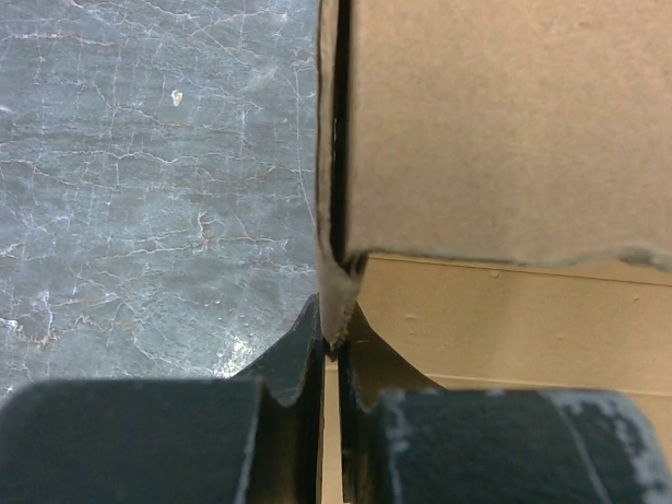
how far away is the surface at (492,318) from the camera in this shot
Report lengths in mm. 226mm.
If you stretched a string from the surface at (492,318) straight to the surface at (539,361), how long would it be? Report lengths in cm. 3.3cm.
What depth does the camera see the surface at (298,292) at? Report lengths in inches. 8.9in.
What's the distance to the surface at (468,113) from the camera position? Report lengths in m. 0.077m.
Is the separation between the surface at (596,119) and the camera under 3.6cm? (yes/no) No.
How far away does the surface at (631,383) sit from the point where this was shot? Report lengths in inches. 8.8in.
